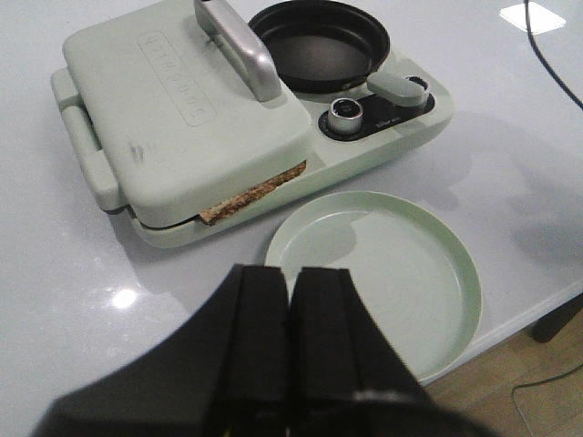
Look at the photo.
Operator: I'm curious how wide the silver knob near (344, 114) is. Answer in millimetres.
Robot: 32 millimeters
